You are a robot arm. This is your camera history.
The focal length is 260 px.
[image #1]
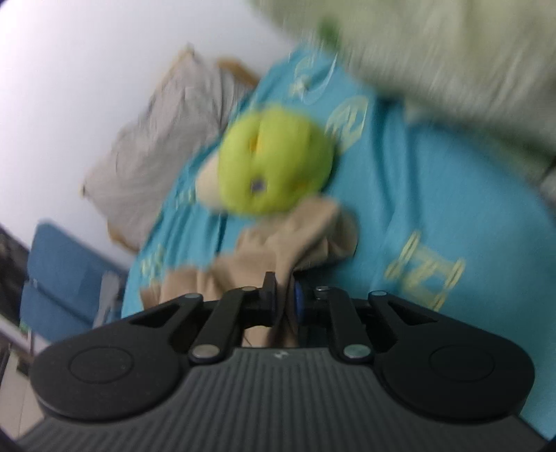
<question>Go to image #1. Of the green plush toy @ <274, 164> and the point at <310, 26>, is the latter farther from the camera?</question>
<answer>No.</answer>
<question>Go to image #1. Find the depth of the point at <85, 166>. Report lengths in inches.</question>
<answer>The depth of the point at <85, 166> is 32.9 inches.</answer>
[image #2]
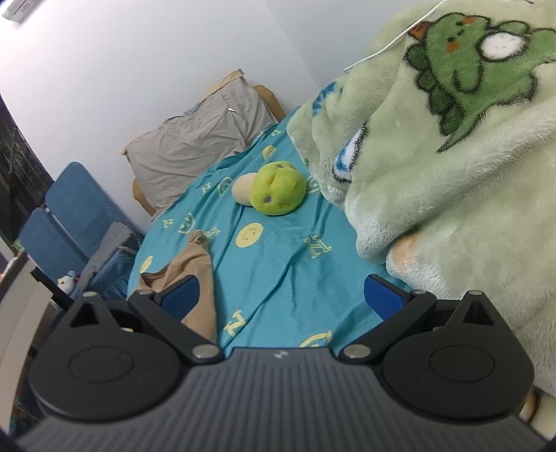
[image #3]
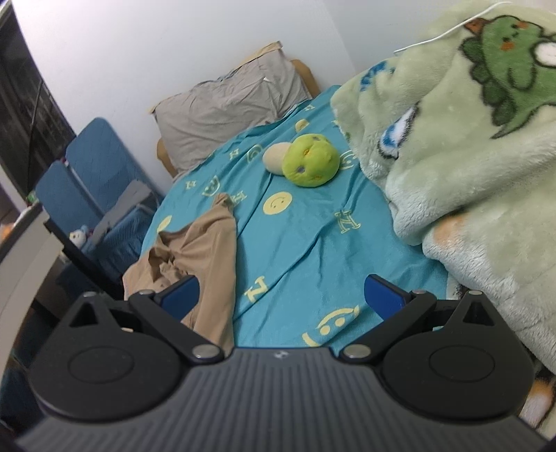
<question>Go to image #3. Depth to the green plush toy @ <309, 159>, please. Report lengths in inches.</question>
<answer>The distance from the camera to the green plush toy @ <309, 159> is 20.3 inches.</answer>
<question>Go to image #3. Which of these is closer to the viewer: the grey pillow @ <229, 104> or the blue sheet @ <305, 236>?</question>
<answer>Out of the grey pillow @ <229, 104> and the blue sheet @ <305, 236>, closest to the camera is the blue sheet.</answer>
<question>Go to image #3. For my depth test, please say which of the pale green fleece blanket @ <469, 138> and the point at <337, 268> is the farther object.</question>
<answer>For the pale green fleece blanket @ <469, 138> versus the point at <337, 268>, the deeper object is the point at <337, 268>.</answer>
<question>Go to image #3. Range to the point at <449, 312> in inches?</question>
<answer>As far as I can tell, the point at <449, 312> is 3.1 inches from the camera.</answer>
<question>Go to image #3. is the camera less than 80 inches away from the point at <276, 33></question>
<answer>Yes.</answer>
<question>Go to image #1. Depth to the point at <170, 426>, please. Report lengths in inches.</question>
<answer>The distance from the camera to the point at <170, 426> is 1.3 inches.</answer>
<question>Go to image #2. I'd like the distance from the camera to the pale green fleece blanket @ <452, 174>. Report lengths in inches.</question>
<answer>The estimated depth of the pale green fleece blanket @ <452, 174> from the camera is 5.3 inches.</answer>
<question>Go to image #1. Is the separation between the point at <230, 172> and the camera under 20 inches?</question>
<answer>Yes.</answer>
